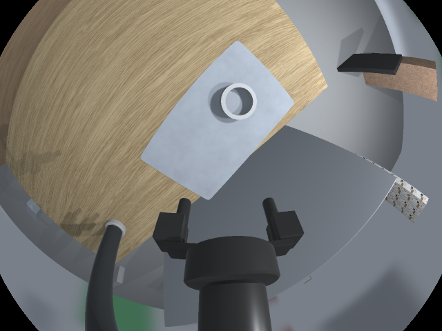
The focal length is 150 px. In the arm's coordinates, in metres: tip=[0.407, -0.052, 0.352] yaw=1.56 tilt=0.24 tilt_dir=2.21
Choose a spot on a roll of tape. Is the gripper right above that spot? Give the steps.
Roll of tape: at (251, 101)
Going straight down, the gripper lands at: (200, 134)
Offset right in the picture ~ 0.138 m
Offset up in the picture ~ 0.092 m
Picture right, in the arm's axes = (cos(yaw), sin(yaw)) = (cos(1.56), sin(1.56)) = (0.011, 1.000)
Picture up, in the arm's axes = (-sin(yaw), cos(yaw)) = (-1.000, 0.011)
Move = offset right * picture right + offset up * picture up = 0.138 * (0.011, 1.000) + 0.092 * (-1.000, 0.011) = (-0.090, 0.139) m
Goal = tip + move = (0.407, -0.052) + (-0.090, 0.139) = (0.317, 0.087) m
Distance to move = sqrt((-0.090)**2 + 0.139**2) = 0.166 m
Lined up (within 0.02 m)? 0.166 >= 0.02, so no
